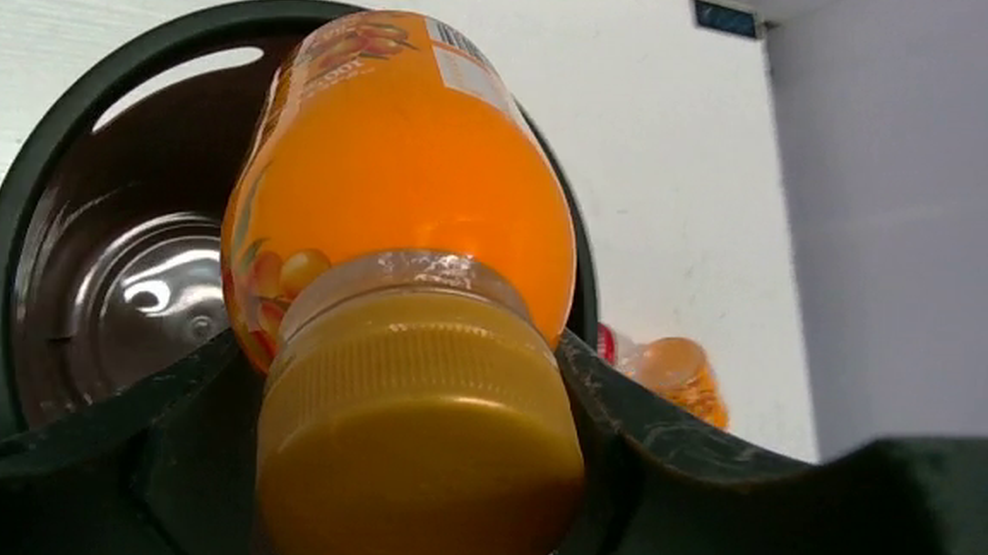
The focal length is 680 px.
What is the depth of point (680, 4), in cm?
67.9
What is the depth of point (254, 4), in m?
0.20
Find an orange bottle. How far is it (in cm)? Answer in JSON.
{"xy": [399, 230], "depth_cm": 10.5}
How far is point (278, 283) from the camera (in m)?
0.11
